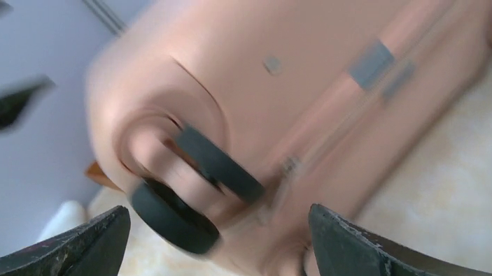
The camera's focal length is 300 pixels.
How long is the wheel at (180, 225) please? Answer in cm.
~5.0 centimetres.
Before the grasp: does the wheel at (180, 225) fit within a 1 centimetre grip aperture? Reply YES or NO.
NO.
Which is farther out, the luggage or the wheel at (180, 225)?
The luggage.
